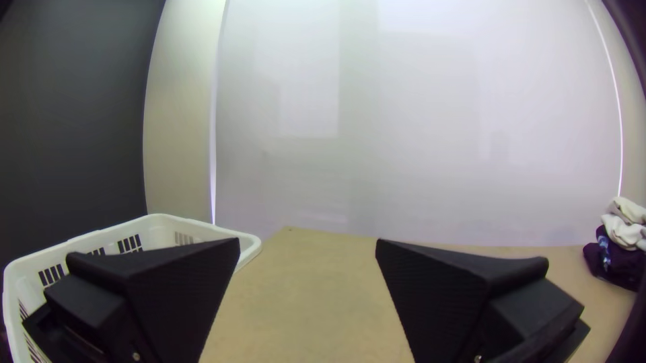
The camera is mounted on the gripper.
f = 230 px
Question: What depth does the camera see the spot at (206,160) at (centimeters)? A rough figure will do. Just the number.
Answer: 82

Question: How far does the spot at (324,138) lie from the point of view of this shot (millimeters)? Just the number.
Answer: 662

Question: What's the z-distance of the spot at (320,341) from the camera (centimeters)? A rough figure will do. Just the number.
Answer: 20

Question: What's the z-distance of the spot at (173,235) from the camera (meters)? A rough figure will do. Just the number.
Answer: 0.57

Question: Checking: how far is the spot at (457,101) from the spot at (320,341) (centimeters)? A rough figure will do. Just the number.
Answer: 65

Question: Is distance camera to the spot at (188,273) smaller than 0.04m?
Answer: no

